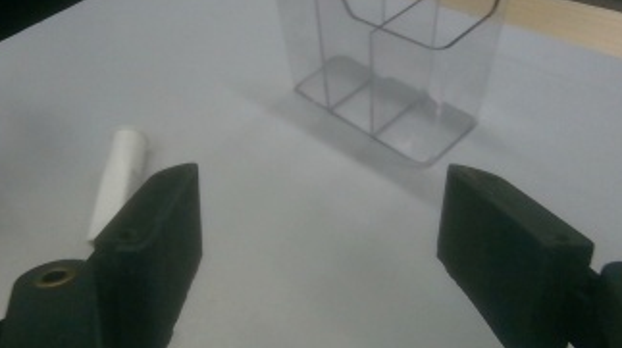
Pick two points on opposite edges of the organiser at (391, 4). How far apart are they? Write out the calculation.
Physical size ≈ 13.2 cm
Edges: (281, 19), (488, 71)
Size in the image = √((488 − 281)² + (71 − 19)²) = 213 px
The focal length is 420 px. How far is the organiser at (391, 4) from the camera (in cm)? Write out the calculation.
Distance from the camera = focal length × physical size / size in the image = 420 × 13.2 / 213 = 26.0 cm
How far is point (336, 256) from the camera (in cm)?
22.9
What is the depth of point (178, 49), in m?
0.399
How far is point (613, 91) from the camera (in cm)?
27.8
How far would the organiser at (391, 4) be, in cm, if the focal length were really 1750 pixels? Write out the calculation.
Distance from the camera = focal length × physical size / size in the image = 1750 × 13.2 / 213 = 108.5 cm
